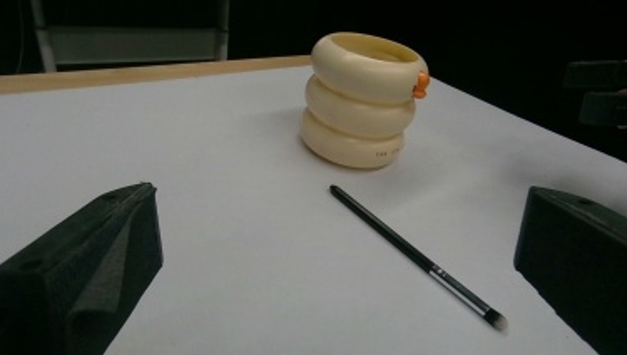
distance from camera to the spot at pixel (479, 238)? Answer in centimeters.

29.1 centimetres

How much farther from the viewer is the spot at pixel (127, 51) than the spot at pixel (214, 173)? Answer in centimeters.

126.3 centimetres

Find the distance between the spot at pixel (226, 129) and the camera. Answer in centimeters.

35.5 centimetres

